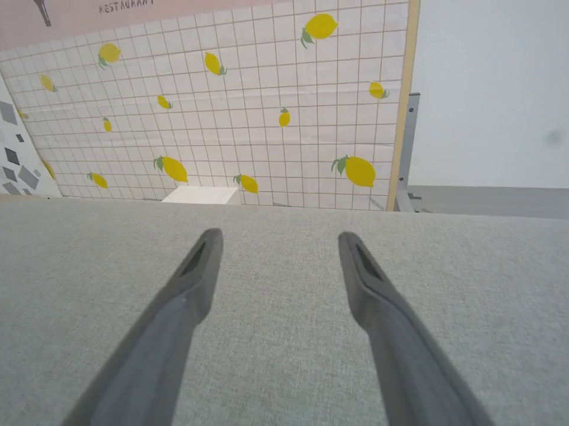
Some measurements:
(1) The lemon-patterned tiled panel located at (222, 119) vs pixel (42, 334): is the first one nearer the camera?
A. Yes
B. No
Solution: B.
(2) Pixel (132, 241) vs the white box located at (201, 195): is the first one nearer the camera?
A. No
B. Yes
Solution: B.
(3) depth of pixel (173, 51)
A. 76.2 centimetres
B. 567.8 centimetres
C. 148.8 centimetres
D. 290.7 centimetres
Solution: A.
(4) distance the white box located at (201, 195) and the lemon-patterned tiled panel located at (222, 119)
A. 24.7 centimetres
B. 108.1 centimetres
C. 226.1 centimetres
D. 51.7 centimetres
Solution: A.
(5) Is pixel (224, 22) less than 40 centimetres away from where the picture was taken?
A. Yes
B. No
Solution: B.
